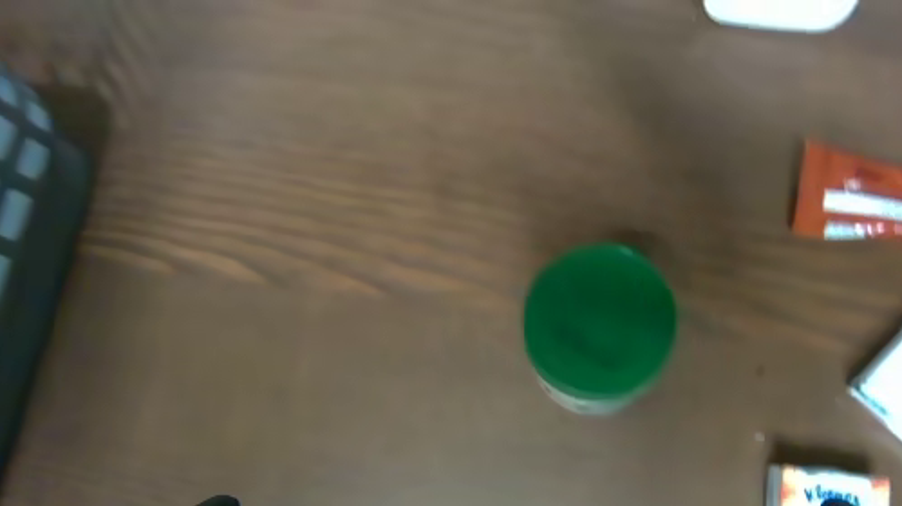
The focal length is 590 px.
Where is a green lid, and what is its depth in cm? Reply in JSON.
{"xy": [599, 304], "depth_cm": 24.8}
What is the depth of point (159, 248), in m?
0.360
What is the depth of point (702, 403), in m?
0.317
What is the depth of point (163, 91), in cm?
38.7
